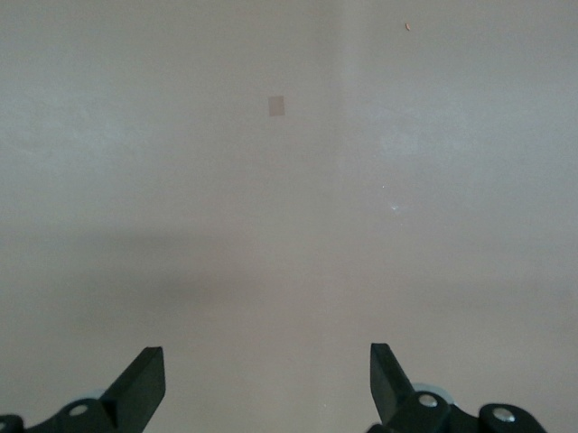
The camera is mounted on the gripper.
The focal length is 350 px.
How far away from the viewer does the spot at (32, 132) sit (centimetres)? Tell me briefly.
Looks like 54.1cm.
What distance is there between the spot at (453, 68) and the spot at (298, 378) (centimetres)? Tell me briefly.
I'd say 56.5cm.
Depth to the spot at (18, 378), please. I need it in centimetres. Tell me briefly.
Estimated at 59.4cm.
